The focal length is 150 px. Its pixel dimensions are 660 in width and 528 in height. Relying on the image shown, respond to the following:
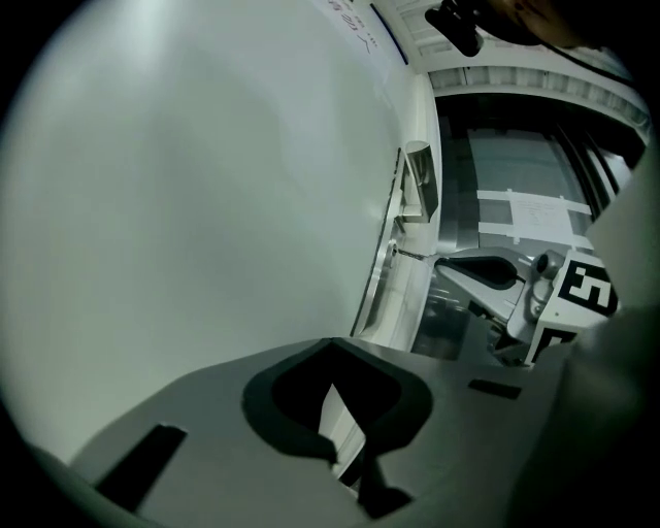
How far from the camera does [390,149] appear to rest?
0.704 ft

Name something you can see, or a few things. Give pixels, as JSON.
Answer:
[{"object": "key", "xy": [413, 254]}, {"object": "taped paper sheet", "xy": [540, 212]}]

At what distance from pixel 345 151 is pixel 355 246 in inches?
4.04

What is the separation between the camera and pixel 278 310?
110 millimetres

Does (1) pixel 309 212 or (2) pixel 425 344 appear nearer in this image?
(1) pixel 309 212

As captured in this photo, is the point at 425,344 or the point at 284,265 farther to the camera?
the point at 425,344

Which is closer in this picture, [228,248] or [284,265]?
[228,248]

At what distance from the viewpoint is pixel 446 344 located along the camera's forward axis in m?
0.459

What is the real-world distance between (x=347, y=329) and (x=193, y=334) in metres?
0.164

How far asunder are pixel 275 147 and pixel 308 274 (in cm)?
9.7

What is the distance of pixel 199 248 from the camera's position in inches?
2.63

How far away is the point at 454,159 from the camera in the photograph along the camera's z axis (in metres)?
0.580

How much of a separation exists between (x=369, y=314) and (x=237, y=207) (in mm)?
189

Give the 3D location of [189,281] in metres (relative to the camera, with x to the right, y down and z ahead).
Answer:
(-0.073, 0.009, 0.065)

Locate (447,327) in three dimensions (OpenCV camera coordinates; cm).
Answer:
(43.6, 23.7, 47.2)

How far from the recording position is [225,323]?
81 mm

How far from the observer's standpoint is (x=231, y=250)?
3.15 inches

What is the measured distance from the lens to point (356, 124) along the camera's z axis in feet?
0.466
